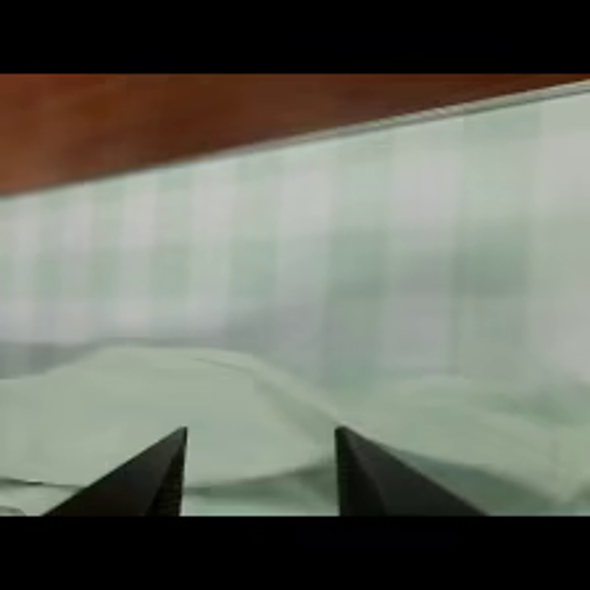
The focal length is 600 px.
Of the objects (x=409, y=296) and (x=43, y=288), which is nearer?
(x=409, y=296)

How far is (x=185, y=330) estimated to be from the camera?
1.439 ft

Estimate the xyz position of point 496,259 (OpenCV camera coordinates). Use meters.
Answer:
(0.124, -0.035, 0.312)

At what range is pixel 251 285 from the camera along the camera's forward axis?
406 millimetres

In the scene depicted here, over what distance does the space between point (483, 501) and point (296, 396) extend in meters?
0.124

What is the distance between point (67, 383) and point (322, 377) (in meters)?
0.250

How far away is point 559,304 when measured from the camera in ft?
0.961

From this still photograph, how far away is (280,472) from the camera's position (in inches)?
14.98

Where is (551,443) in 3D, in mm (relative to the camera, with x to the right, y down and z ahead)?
(143, 56, 293)

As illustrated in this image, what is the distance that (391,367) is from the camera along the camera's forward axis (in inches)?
13.46

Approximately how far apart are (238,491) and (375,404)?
11.4 centimetres

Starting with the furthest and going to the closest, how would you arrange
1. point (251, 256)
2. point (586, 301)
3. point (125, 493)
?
point (251, 256), point (586, 301), point (125, 493)

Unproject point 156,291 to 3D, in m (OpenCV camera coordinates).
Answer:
(-0.076, -0.028, 0.460)

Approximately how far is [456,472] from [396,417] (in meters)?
0.043

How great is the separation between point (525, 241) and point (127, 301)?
29.5 cm

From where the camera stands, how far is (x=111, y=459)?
0.472 metres

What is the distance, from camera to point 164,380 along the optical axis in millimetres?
447

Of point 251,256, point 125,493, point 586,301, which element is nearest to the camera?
point 125,493

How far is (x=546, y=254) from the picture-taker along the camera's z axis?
11.74 inches

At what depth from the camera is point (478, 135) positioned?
32.6 cm

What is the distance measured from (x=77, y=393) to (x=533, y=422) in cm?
35.2

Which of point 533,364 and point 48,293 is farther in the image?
point 48,293

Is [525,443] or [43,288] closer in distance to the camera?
[525,443]
